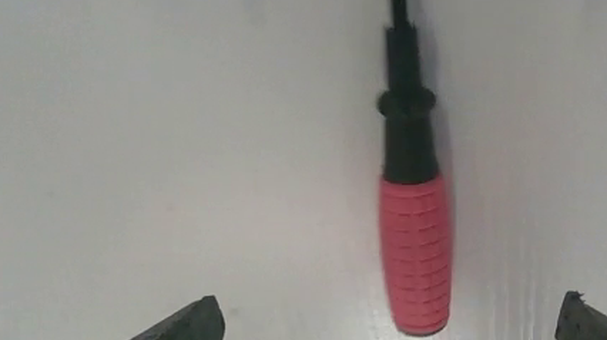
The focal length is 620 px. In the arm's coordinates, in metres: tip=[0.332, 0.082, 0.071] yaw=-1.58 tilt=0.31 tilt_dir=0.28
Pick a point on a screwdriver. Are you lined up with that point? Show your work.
Screwdriver: pixel (413, 198)
Where the gripper would land: (401, 230)
Offset right in the picture ≈ 0.004 m
Offset up in the picture ≈ 0.011 m
Picture right, in the arm's axes = (cos(yaw), sin(yaw)) = (cos(-1.58), sin(-1.58)) = (-0.009, -1.000)
Picture up, in the arm's axes = (-sin(yaw), cos(yaw)) = (1.000, -0.009)
Move = offset right × picture right + offset up × picture up = 0.004 × (-0.009, -1.000) + 0.011 × (1.000, -0.009) = (0.011, -0.004) m
Target = tip + move = (0.332, 0.082) + (0.011, -0.004) = (0.343, 0.078) m
Length of the move = √(0.011² + (-0.004)²) = 0.012 m
Lined up (within 0.02 m)? 0.012 < 0.02, so yes
